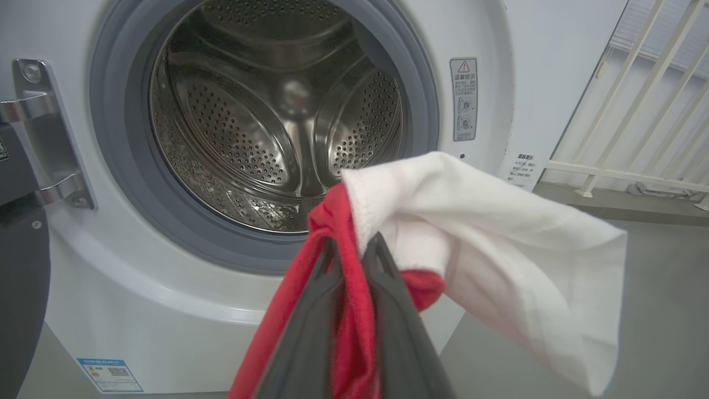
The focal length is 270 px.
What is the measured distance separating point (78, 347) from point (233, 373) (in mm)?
231

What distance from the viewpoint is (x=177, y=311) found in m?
0.359

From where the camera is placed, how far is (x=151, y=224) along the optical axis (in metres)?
0.305

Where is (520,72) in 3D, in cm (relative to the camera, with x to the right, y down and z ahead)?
(15.7, -13.9, 25.5)

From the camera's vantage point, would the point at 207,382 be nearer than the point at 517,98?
No

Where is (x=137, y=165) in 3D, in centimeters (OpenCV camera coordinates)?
(-22.8, -5.2, 27.0)

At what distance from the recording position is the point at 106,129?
0.244 metres

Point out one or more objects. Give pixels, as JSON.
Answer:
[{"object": "clothes", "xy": [471, 244]}]

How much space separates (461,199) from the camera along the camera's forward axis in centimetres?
11.0

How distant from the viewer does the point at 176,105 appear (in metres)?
0.566

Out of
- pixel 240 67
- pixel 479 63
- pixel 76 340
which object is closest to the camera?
pixel 479 63

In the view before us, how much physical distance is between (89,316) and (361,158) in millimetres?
552

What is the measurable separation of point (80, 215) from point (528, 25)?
49.6cm

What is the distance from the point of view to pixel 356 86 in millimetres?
556

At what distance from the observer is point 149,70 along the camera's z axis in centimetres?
25.2

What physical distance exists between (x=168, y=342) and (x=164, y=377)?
0.109 m

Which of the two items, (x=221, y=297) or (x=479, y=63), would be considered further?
(x=221, y=297)

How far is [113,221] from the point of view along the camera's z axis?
0.296 meters
